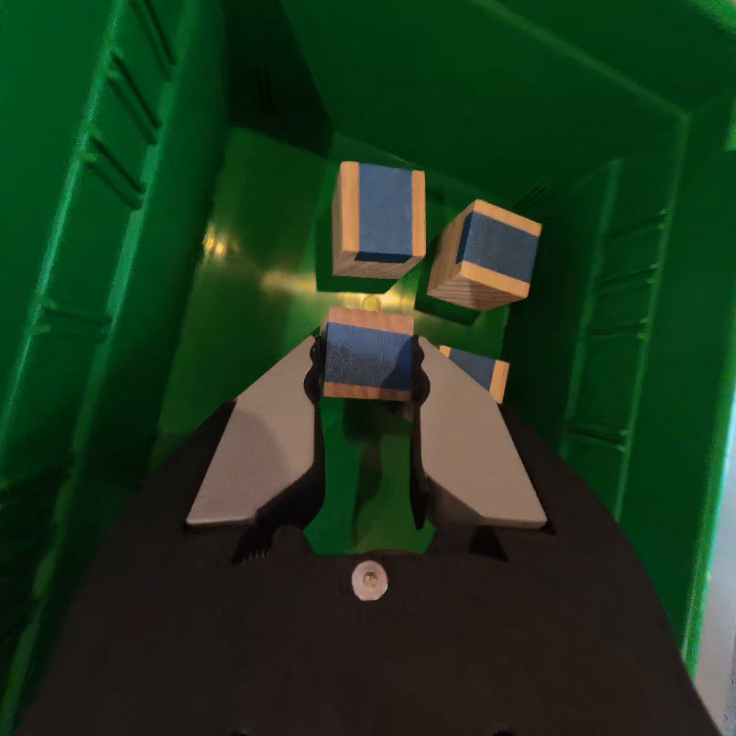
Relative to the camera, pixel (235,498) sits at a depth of 2.6 inches.
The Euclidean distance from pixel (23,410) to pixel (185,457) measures 1.8 inches.
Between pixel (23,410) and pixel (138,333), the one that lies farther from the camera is pixel (138,333).
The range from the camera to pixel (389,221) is 5.4 inches.
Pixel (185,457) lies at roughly 2.9 inches from the camera.
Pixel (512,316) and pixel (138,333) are 7.7 inches apart.
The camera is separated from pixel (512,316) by 7.7 inches.
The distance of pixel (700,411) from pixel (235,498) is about 5.9 inches.
